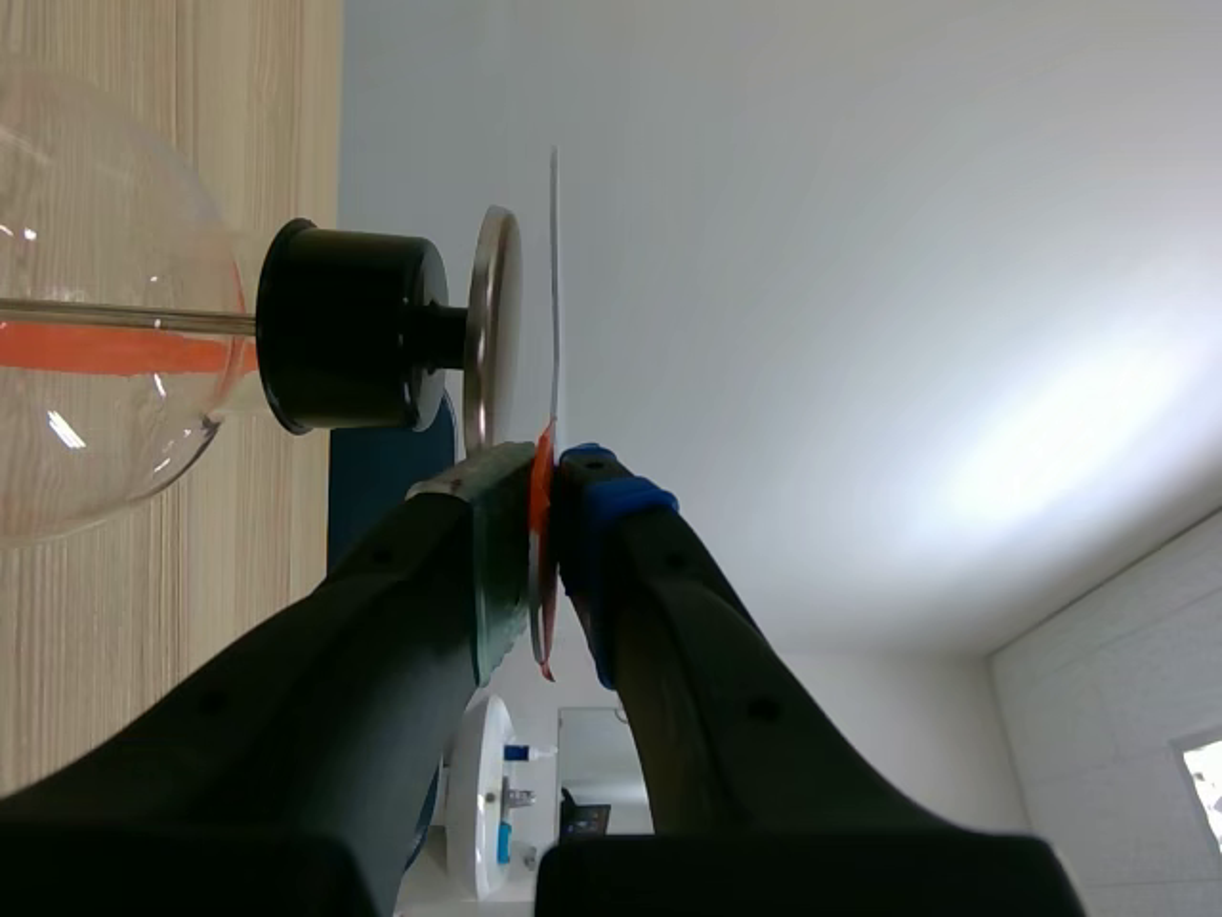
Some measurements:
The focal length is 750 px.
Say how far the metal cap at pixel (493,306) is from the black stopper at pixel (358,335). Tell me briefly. 0.023m or so.
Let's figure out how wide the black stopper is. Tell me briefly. Close to 0.034m.
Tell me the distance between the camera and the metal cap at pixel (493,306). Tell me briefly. 0.126m or so.
